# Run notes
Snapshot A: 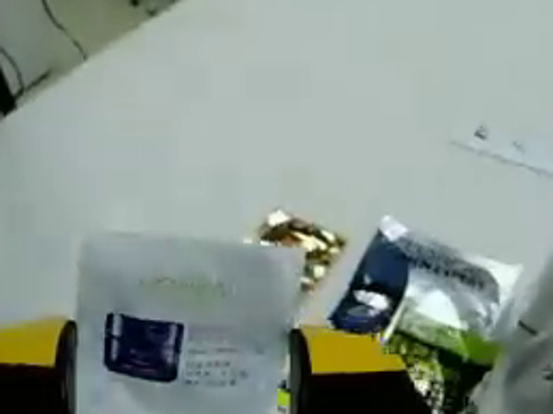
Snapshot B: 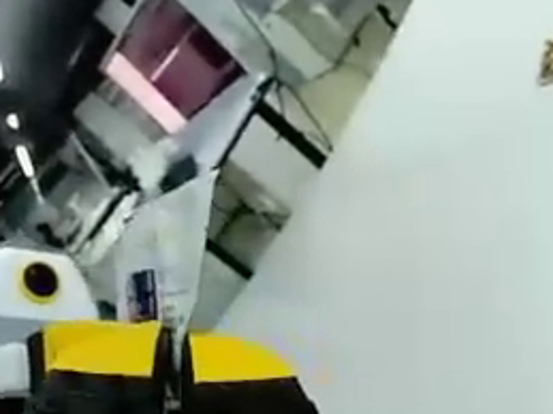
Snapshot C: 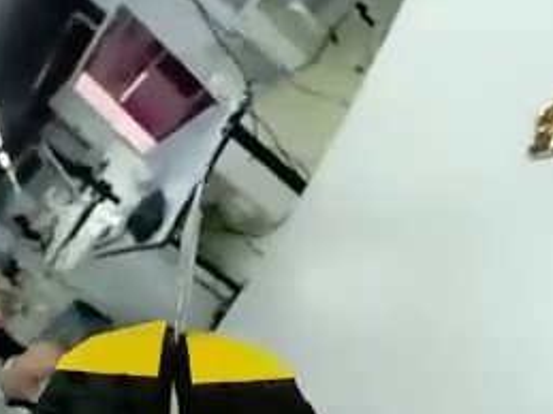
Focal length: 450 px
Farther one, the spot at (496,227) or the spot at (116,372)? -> The spot at (496,227).
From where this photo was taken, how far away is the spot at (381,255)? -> Approximately 0.423 metres.
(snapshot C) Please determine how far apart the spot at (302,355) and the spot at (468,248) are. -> Approximately 0.176 metres.
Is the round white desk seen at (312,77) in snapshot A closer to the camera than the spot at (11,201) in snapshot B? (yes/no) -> Yes.
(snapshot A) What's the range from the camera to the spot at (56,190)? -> Approximately 0.373 metres.
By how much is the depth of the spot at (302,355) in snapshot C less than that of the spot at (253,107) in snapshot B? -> 0.265 metres.
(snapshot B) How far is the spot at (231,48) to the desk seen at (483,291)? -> Approximately 0.539 metres.
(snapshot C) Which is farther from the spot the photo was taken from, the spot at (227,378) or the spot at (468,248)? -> The spot at (468,248).
